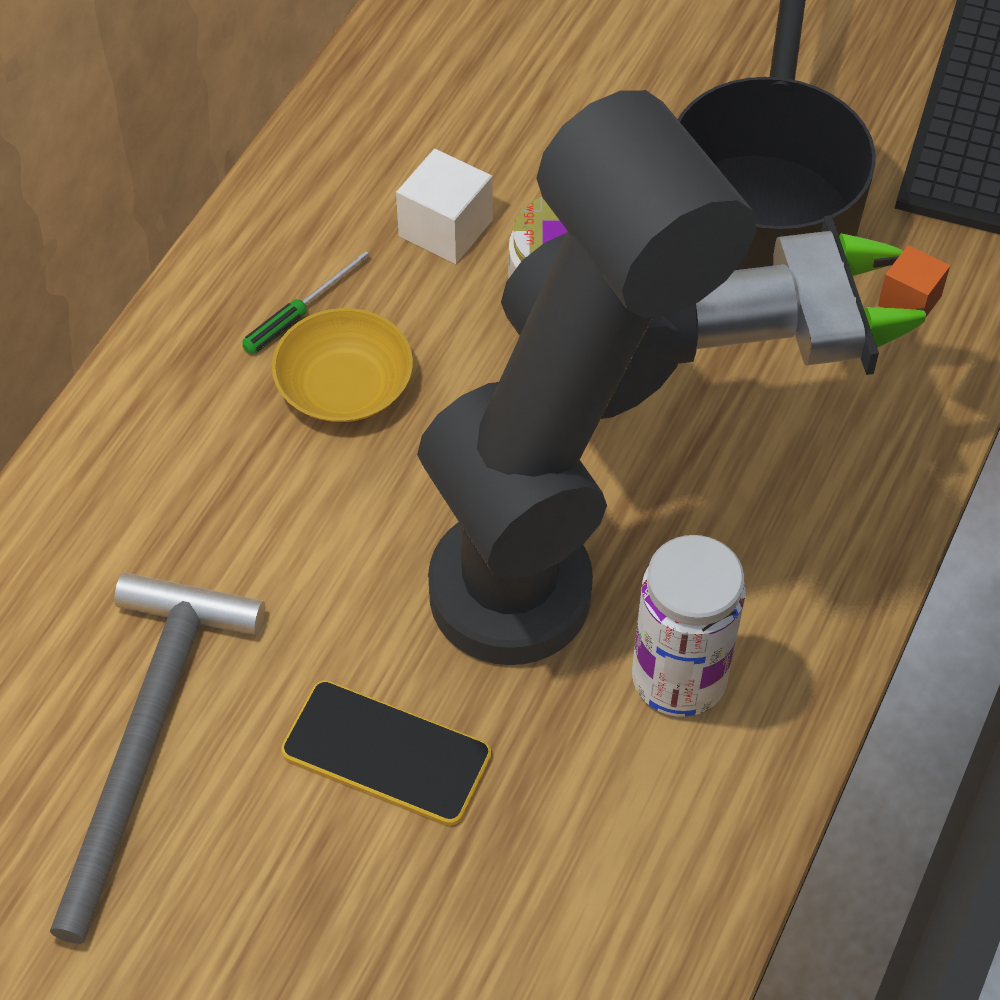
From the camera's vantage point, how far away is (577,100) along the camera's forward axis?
179.4cm

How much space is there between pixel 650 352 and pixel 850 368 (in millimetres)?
288

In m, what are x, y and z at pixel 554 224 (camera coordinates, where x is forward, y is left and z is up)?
(1.577, -0.044, 0.220)

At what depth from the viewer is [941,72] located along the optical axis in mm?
1794

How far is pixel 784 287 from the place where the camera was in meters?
1.423

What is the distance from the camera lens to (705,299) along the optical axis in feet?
4.650

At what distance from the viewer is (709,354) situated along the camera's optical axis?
1636mm

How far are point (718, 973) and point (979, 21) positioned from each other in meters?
0.954

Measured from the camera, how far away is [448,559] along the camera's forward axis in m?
1.486

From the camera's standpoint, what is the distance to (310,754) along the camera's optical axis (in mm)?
1427

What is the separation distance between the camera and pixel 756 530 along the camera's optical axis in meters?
1.542

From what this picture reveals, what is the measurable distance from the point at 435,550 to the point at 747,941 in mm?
370

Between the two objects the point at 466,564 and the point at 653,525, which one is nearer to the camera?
the point at 466,564

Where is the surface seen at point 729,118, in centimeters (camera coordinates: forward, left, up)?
(170.8, -19.9, 33.0)

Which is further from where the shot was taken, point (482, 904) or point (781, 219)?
point (781, 219)

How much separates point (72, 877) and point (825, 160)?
2.888 feet

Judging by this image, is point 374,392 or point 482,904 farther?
point 374,392
